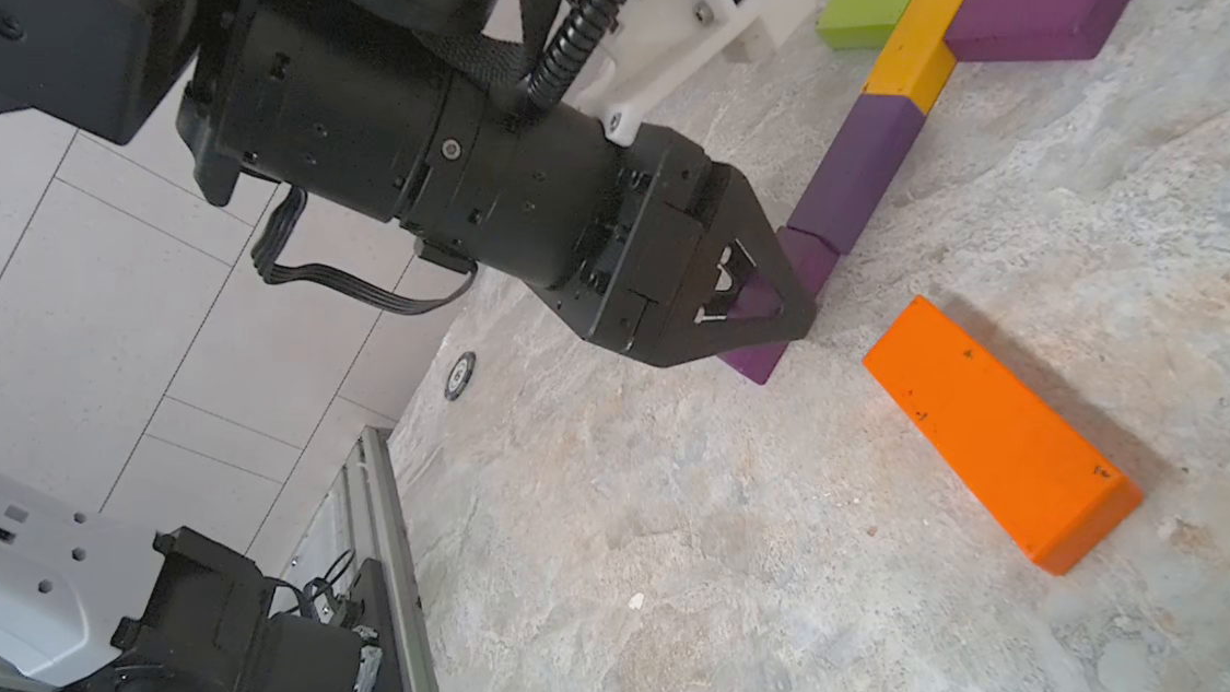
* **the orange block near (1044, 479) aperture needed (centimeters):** 2.9
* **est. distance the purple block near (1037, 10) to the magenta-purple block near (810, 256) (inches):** 4.4
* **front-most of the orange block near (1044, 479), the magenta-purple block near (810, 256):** orange block
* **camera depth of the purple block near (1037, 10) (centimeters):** 25.8
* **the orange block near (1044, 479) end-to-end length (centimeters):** 8.7
